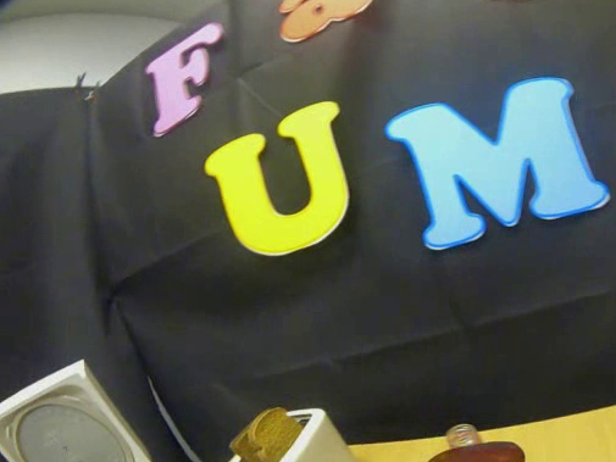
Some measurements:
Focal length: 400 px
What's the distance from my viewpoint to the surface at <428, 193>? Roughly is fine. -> Roughly 65 cm.
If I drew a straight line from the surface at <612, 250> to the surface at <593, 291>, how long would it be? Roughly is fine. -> Roughly 9 cm.
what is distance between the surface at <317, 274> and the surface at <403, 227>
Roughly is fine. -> Roughly 19 cm.
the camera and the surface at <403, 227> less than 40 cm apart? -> No.
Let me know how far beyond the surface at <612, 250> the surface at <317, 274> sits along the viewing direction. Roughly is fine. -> Roughly 25 cm.
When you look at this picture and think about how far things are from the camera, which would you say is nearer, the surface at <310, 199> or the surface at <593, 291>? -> The surface at <593, 291>.
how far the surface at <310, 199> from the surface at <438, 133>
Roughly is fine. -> Roughly 27 cm.
